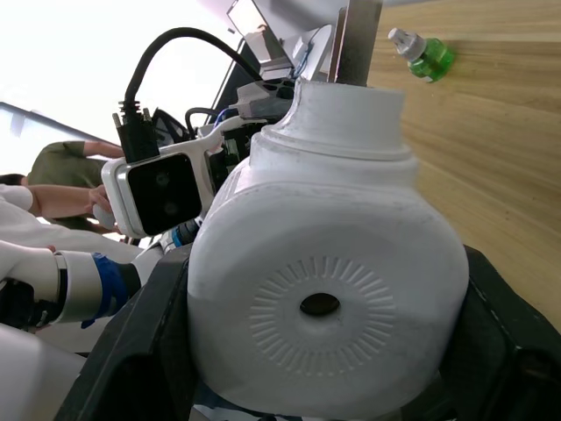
Input: Okay, and how long is the capless green bottle (inches)? Number only.
Output: 2.8
Input: Tell me how far into the scene the capless green bottle sits, measured from the camera. (in inches) Number only.
Output: 15.6
